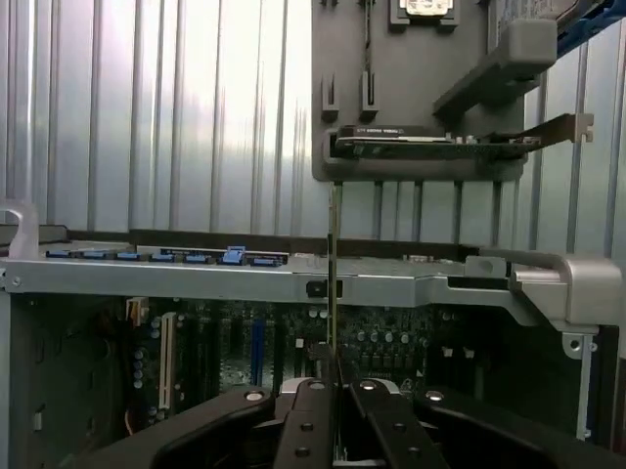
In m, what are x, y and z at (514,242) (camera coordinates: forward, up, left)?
(0.383, -0.004, -0.202)

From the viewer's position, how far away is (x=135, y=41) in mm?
367

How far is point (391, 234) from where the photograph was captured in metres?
0.379

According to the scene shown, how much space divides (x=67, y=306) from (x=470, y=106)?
14.06 inches

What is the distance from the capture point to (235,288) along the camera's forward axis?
20.9 centimetres

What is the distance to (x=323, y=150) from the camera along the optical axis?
0.364m

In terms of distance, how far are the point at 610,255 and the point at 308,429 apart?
1.399 ft

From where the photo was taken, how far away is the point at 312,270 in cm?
22.7

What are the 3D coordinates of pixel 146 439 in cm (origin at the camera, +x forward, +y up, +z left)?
(8.0, -4.2, 3.5)

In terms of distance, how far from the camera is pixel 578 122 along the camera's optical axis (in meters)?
0.255

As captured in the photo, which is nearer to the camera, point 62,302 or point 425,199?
point 62,302

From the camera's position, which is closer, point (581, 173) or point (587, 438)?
point (587, 438)

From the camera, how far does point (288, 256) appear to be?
341 mm

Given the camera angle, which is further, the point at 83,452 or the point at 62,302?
the point at 83,452

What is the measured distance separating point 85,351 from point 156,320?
6.9 centimetres

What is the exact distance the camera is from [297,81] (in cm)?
37.2

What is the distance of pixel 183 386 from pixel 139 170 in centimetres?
21.0
